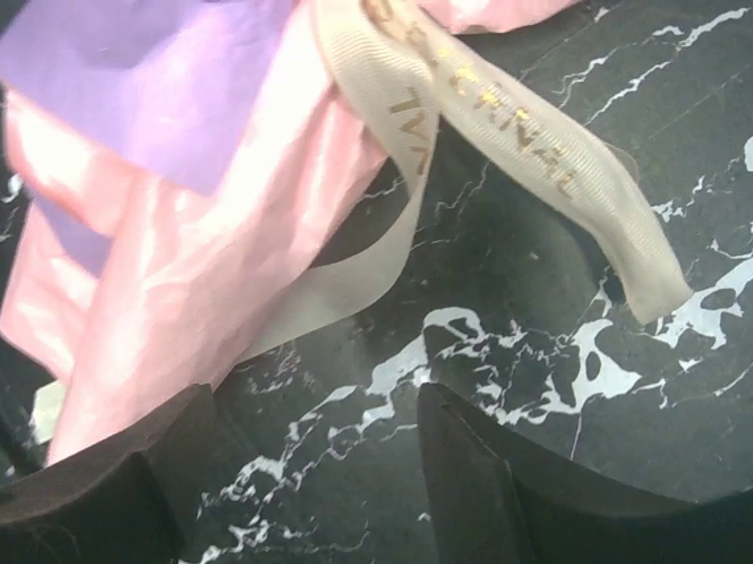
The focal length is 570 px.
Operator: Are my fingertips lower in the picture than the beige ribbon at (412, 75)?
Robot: Yes.
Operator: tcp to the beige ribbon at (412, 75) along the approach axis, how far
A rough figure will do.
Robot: 59 millimetres.
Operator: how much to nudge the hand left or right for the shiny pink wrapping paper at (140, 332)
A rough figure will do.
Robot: Left: 53 millimetres.
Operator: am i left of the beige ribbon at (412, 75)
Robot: Yes.
